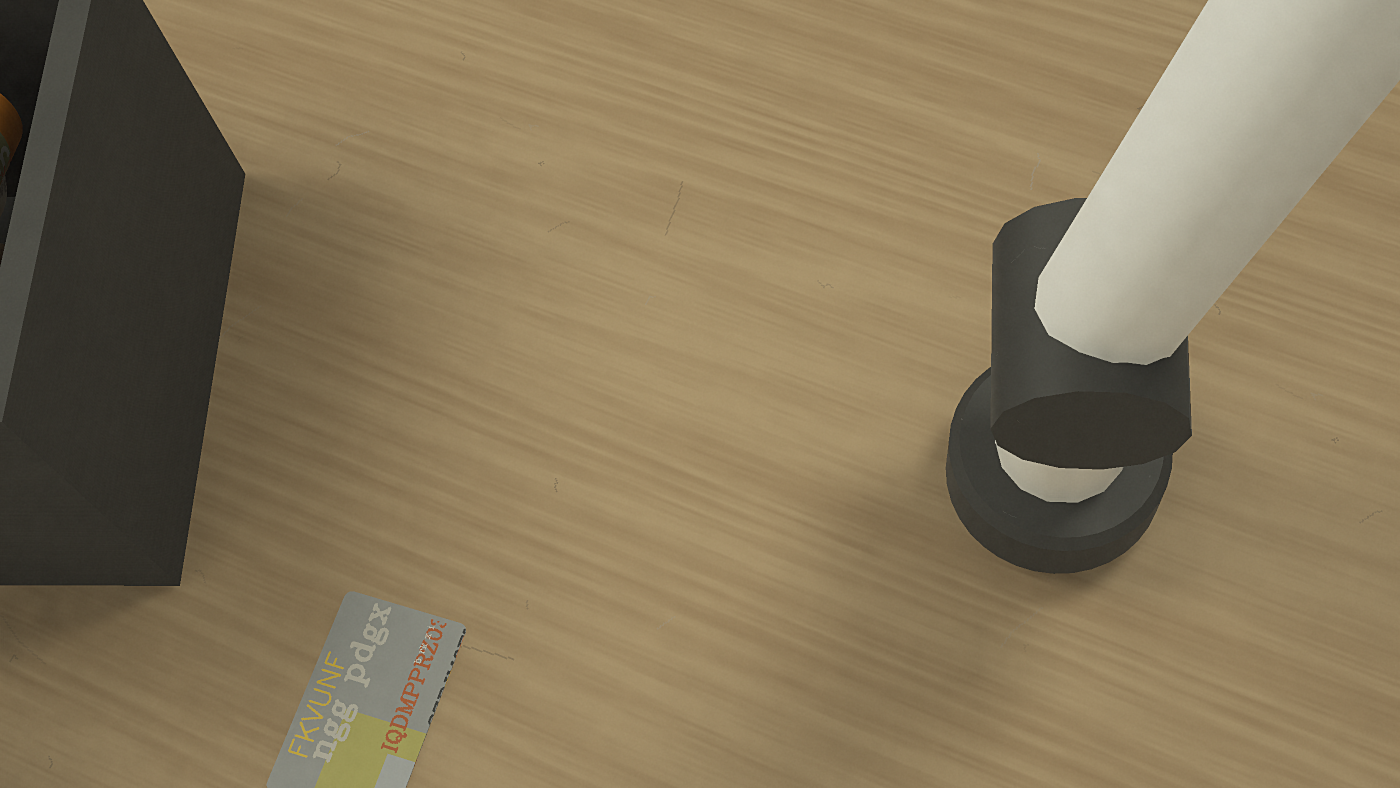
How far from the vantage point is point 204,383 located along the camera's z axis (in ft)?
2.524

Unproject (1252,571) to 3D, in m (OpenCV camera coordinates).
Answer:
(0.219, 0.070, 0.706)

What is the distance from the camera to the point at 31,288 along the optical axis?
1.994 feet

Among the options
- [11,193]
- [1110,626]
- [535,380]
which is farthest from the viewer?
[11,193]

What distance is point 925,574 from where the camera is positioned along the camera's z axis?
0.716 meters

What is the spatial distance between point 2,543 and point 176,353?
102 mm

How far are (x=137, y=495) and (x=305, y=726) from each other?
0.371 feet

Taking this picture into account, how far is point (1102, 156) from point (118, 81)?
16.40 inches

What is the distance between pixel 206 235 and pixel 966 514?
0.347 metres

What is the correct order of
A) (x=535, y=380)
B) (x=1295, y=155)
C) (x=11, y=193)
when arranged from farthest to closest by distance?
(x=11, y=193) > (x=535, y=380) > (x=1295, y=155)

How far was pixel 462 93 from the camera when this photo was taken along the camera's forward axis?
83.2 centimetres

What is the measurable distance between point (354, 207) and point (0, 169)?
0.173 m

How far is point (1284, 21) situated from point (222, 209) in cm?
51.3

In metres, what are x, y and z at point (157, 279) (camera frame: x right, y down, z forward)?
(-0.219, -0.046, 0.718)

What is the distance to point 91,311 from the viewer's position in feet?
2.150

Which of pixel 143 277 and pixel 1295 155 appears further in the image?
pixel 143 277

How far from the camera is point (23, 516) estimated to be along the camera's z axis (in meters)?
0.669

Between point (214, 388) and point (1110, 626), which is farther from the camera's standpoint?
point (214, 388)

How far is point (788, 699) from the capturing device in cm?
69.9

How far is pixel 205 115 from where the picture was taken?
772 millimetres

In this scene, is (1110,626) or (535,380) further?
(535,380)

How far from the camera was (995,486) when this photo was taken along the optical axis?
27.25 inches

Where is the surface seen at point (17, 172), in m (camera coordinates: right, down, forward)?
(-0.309, -0.100, 0.804)
